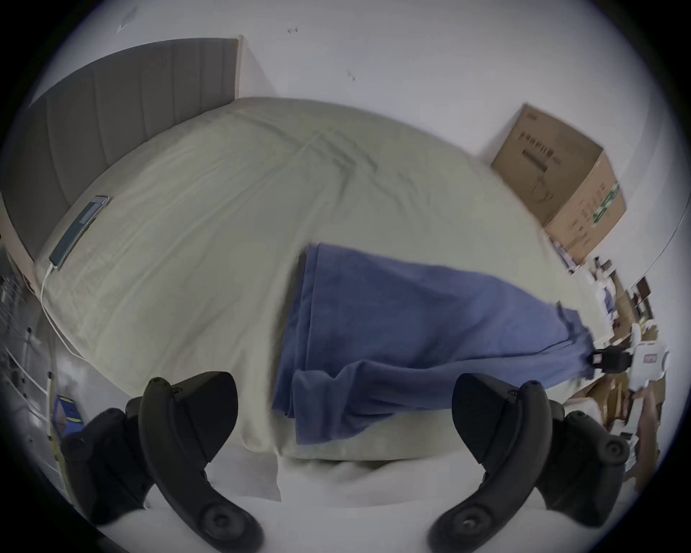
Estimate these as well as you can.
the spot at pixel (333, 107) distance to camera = 693 millimeters
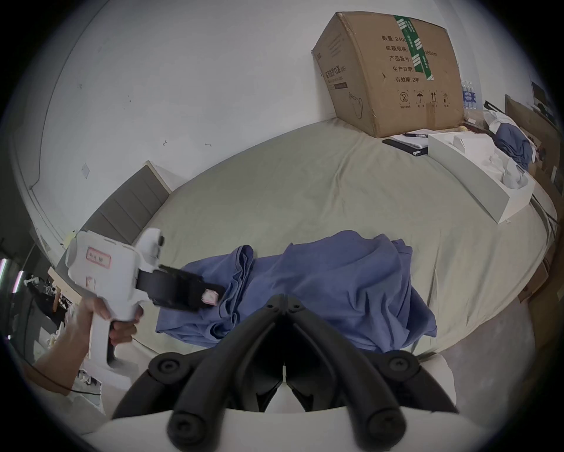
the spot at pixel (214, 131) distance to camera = 1016 millimeters
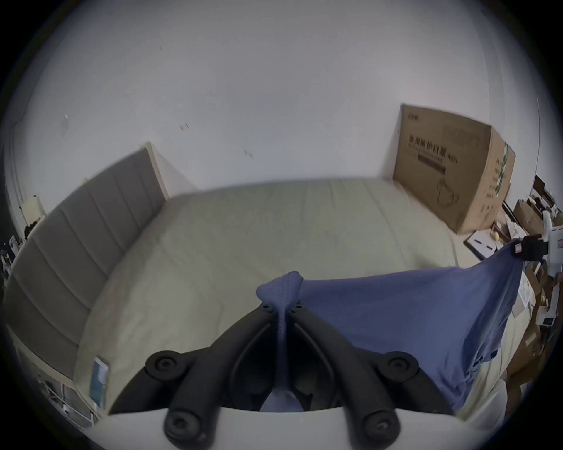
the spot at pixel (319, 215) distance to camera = 618 millimeters
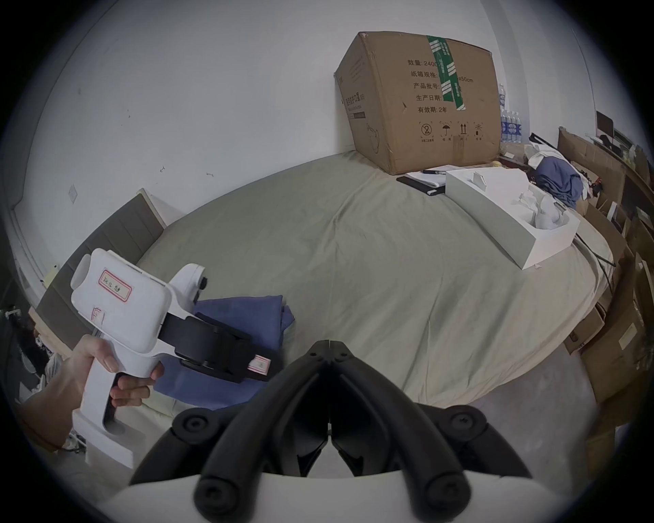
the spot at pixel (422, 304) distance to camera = 229 millimeters
